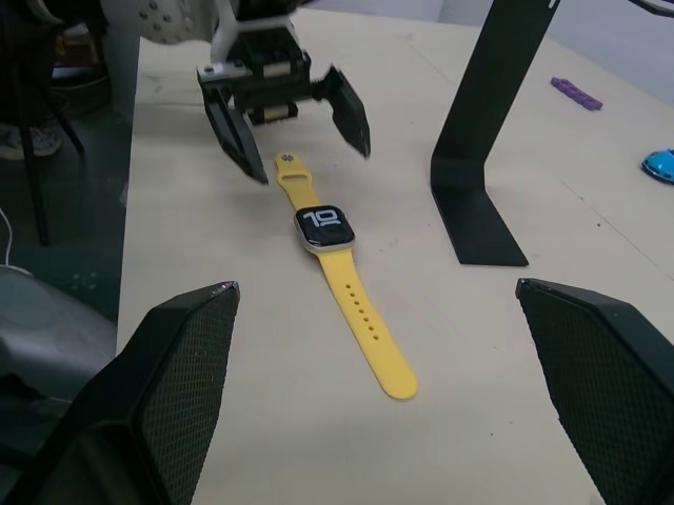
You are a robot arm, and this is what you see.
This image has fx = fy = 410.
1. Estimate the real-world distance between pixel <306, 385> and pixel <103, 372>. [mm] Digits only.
155
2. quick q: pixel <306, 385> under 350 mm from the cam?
yes
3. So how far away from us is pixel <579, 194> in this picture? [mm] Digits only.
402
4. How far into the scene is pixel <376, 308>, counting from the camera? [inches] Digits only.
9.9
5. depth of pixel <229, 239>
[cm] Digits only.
27.2
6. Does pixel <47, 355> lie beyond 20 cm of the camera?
yes
